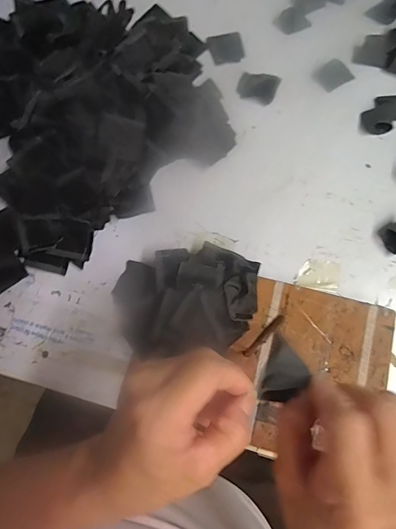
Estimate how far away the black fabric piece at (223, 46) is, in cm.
52.6
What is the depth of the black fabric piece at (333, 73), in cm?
50.2
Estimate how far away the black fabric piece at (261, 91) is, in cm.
50.5
